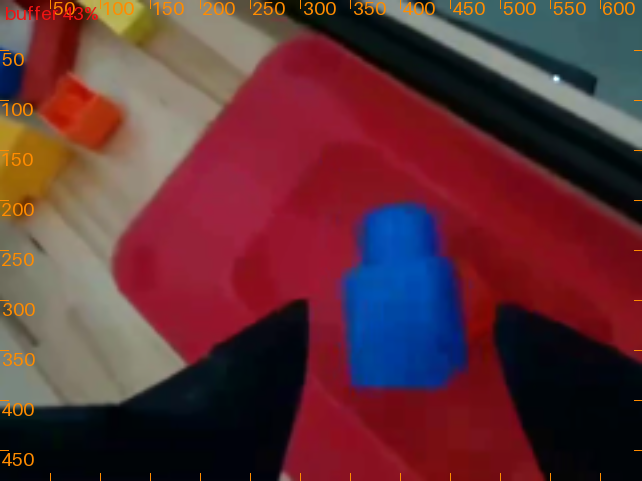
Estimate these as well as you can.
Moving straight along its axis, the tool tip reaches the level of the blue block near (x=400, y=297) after 0.8 inches.
